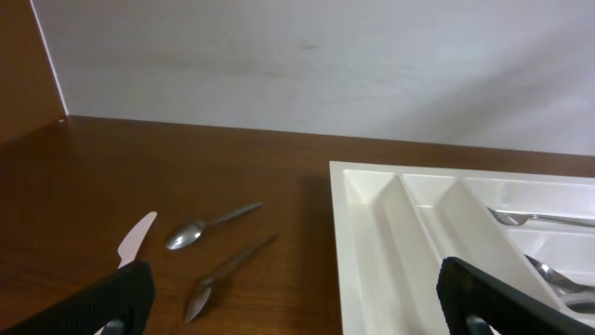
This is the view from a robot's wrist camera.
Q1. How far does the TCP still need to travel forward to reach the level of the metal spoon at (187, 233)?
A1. About 19.8cm along the axis.

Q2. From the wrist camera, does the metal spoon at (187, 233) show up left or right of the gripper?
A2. That's left.

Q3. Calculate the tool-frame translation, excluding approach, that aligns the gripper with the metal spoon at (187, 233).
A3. You'd move 12.4cm to the left and 14.0cm down.

